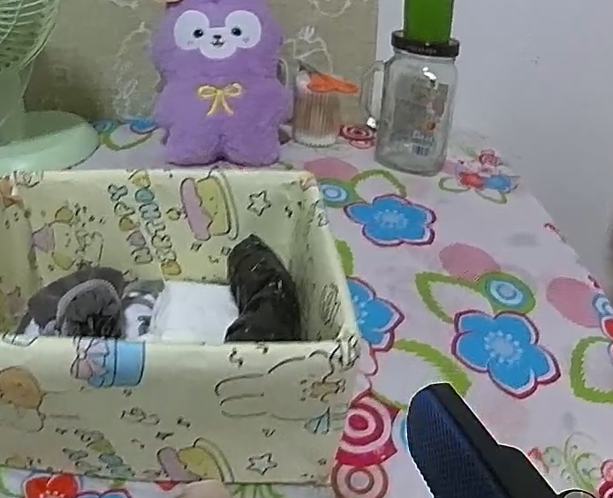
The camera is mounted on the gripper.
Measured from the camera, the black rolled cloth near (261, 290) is 27.3 centimeters away.
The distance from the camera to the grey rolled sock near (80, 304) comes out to 28.3 centimeters.
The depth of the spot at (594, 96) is 67.8 centimeters.
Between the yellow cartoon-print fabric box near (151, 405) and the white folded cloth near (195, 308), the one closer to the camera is the yellow cartoon-print fabric box.
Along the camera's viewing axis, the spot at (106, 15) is 58.2 centimeters out.
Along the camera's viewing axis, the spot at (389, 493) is 25.5 centimeters out.
